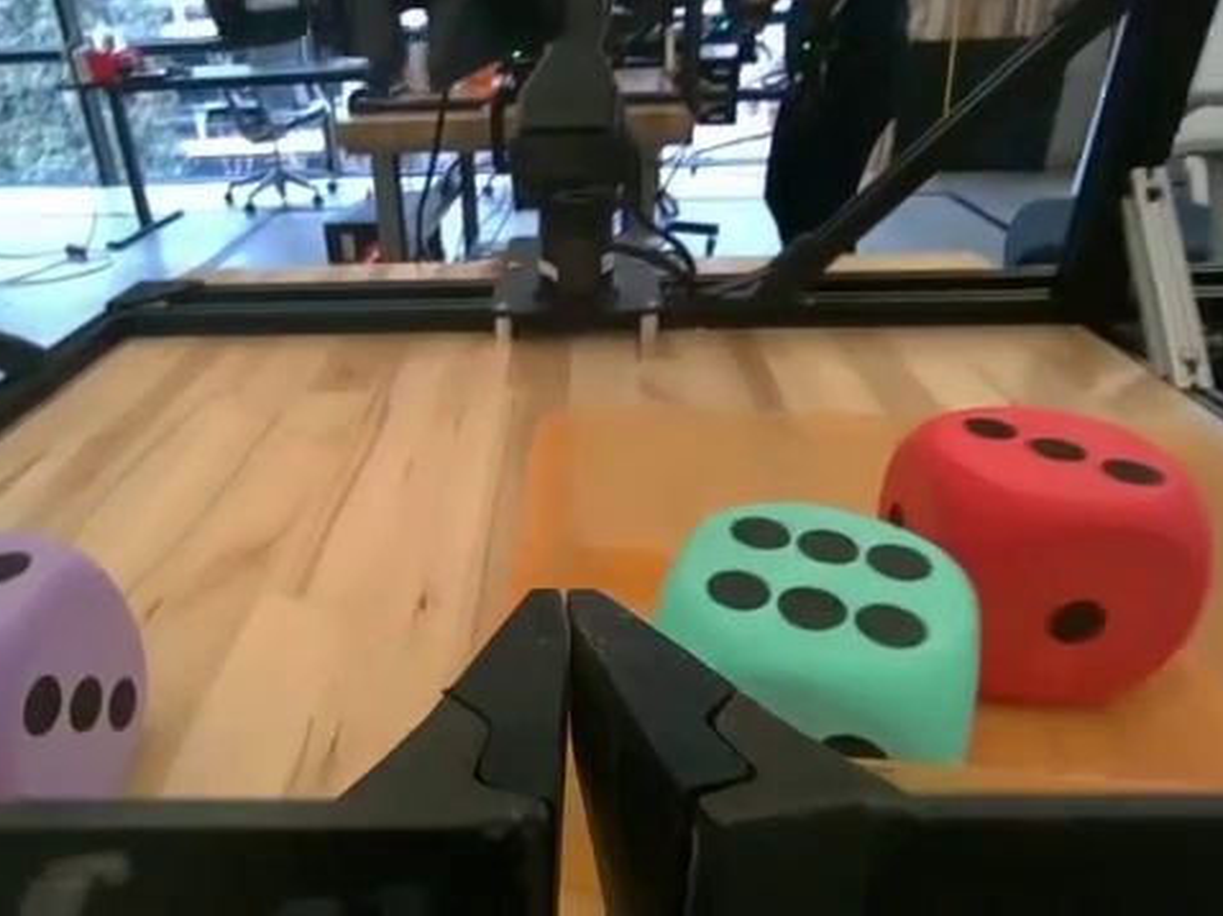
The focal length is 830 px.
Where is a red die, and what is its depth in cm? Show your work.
Pixel: (1063, 507)
Endpoints: (989, 411), (1139, 682)
Span in the image = √((1139 - 989)² + (682 - 411)²) = 310 px
Actual span ≈ 10.1 cm
Depth = focal length × actual span / span in the image = 830 × 10.1 / 310 = 27.0 cm
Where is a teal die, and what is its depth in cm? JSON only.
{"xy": [817, 605], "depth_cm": 21.7}
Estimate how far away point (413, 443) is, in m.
0.479
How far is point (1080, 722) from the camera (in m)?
0.278
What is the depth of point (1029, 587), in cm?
26.0
